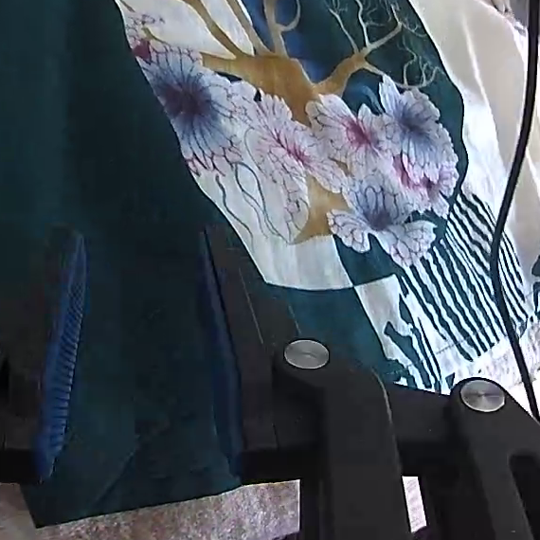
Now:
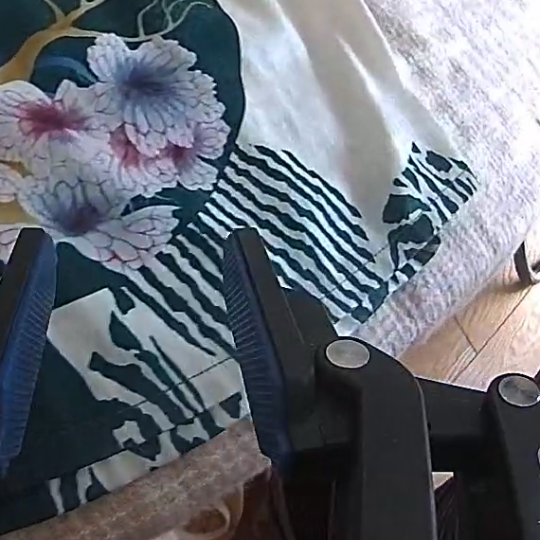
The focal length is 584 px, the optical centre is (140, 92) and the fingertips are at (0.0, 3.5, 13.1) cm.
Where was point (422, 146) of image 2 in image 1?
out of view
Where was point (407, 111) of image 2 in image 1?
out of view
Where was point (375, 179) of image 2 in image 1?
[531, 241]
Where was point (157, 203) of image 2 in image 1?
[425, 219]
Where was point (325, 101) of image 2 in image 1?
[506, 173]
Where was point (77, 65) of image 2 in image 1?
[371, 95]
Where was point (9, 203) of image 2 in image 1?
[336, 194]
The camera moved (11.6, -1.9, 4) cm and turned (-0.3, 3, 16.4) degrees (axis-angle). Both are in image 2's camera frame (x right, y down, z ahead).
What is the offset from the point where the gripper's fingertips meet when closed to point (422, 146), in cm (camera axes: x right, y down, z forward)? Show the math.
Same point in image 1: out of view, so can't triangulate
Depth by eye ≈ 25.3 cm
Right of the camera ≈ 13.4 cm
Down from the camera ≈ 2.6 cm
Offset = (right, down, depth) - fingertips = (13.4, 2.6, 25.3) - (0.0, 3.5, 13.1) = (13.4, -0.9, 12.2) cm
Is that point where the fingertips would close? no
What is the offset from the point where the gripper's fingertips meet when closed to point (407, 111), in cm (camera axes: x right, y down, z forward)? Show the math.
Same point in image 1: out of view, so can't triangulate
Depth by eye ≈ 26.6 cm
Right of the camera ≈ 13.2 cm
Down from the camera ≈ 0.9 cm
Offset = (right, down, depth) - fingertips = (13.2, 0.9, 26.6) - (0.0, 3.5, 13.1) = (13.2, -2.6, 13.5) cm
Is that point where the fingertips would close? no
